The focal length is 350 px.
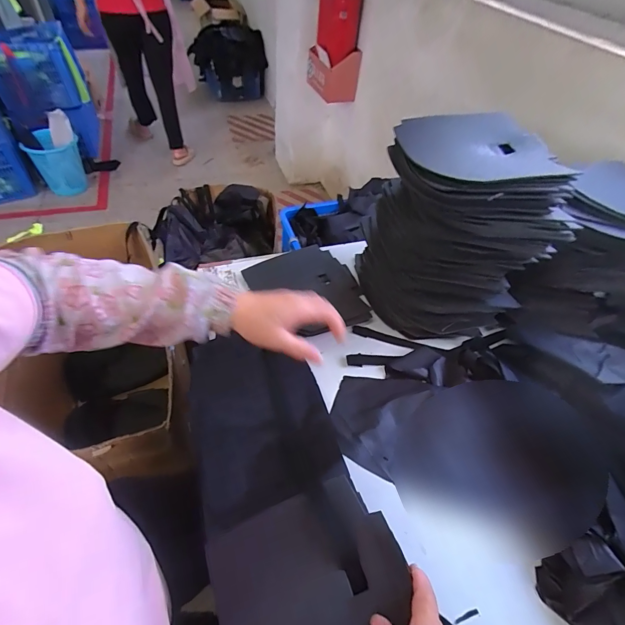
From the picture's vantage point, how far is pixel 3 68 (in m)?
1.83

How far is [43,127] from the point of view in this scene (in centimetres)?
190.3

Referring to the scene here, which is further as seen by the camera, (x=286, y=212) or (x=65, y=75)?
(x=65, y=75)

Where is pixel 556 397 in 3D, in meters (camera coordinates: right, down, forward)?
(0.373, 0.132, 0.546)

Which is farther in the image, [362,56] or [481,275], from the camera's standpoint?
[362,56]

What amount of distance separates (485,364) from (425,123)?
394 millimetres

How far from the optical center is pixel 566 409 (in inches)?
20.80

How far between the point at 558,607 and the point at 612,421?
0.796ft

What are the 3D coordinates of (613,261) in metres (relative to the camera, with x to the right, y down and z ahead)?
(0.484, -0.081, 0.586)

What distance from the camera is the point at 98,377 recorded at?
1232mm

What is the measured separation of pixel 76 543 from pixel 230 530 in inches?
7.23

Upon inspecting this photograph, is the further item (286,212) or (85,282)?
(286,212)

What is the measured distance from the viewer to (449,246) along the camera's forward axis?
0.51 meters

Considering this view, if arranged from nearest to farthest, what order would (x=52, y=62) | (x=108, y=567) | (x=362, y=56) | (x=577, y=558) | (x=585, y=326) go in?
(x=108, y=567), (x=577, y=558), (x=585, y=326), (x=362, y=56), (x=52, y=62)

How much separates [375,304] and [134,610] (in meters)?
0.52

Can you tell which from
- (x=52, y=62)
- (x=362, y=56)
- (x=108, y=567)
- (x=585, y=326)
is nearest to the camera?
(x=108, y=567)

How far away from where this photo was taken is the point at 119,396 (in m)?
1.25

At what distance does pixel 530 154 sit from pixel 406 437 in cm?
44.3

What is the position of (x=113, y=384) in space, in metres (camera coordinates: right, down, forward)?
(-0.719, 0.265, 1.251)

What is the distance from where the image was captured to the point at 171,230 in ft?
3.84

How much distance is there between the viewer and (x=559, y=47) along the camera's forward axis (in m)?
0.78

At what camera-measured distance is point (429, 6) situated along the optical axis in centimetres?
128.5

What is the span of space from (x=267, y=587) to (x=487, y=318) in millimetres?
526
